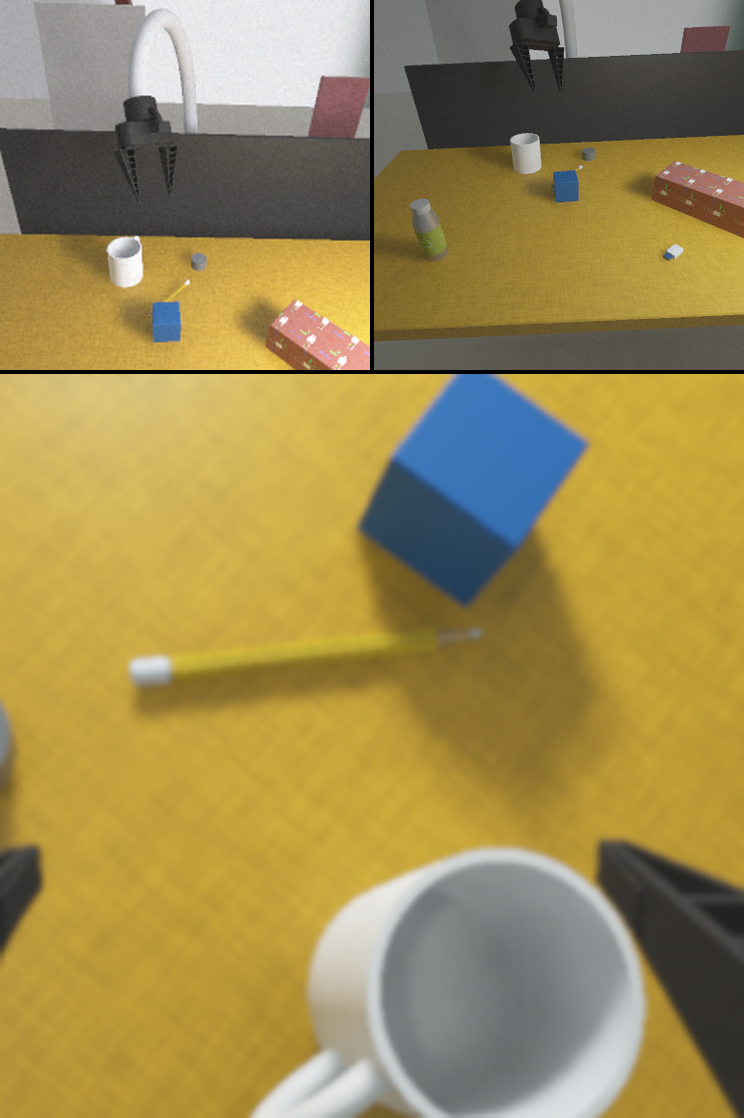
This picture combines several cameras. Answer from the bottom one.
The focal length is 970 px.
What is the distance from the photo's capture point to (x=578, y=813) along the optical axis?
1.207 ft

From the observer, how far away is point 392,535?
36.4cm

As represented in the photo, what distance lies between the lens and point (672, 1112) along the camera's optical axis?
1.143ft

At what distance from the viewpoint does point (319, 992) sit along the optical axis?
31.0cm

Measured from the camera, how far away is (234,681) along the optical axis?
34.8 centimetres

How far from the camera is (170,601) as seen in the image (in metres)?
0.349

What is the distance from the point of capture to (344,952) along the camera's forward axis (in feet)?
0.935

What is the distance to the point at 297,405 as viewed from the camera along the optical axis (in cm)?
38.2

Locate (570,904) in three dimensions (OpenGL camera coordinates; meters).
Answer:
(0.056, -0.046, -0.282)

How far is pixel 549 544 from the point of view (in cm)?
39.4
